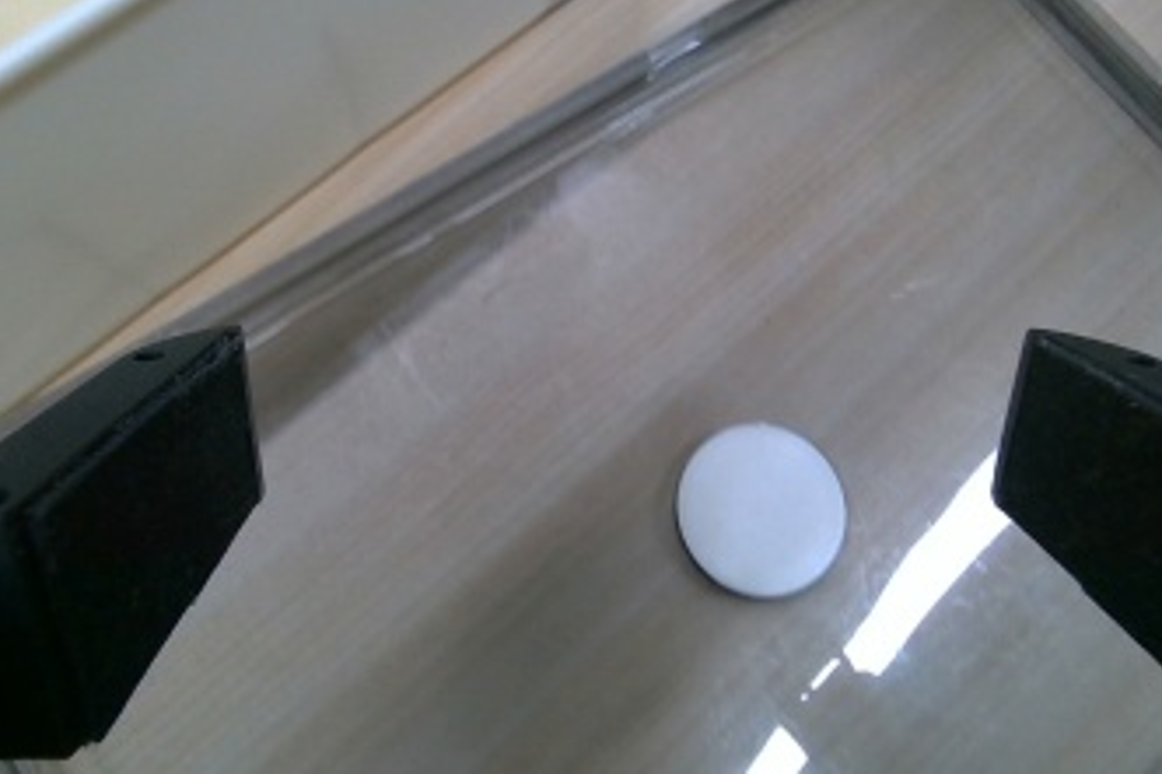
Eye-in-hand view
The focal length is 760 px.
**Question:** Should the small white disc be moved right or left so that it lands in the horizontal middle of the photo?
(a) right
(b) left
**Answer:** (b) left

**Question:** Work out the camera-relative left/right, up/down and forward/back move that takes the small white disc seen at [761, 506] to the spot where the tray seen at [890, 173] is.
(a) left by 0.039 metres, up by 0.076 metres and forward by 0.028 metres
(b) right by 0.039 metres, down by 0.076 metres and forward by 0.028 metres
(c) right by 0.039 metres, up by 0.076 metres and forward by 0.028 metres
(d) left by 0.039 metres, down by 0.076 metres and forward by 0.028 metres
**Answer:** (c) right by 0.039 metres, up by 0.076 metres and forward by 0.028 metres

**Question:** Is the width of the small white disc greater than 0.08 metres?
(a) No
(b) Yes
**Answer:** (a) No

